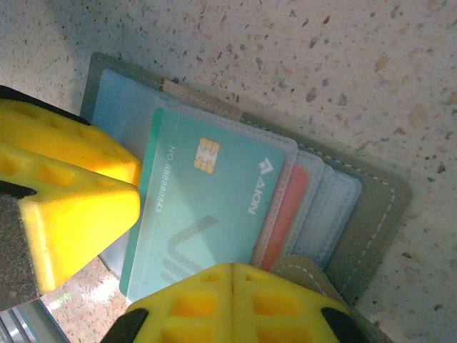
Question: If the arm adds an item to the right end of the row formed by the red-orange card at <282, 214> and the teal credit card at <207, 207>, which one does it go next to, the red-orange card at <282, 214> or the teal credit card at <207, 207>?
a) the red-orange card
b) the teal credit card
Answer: a) the red-orange card

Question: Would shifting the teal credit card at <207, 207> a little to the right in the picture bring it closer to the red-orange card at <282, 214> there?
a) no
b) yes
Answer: b) yes

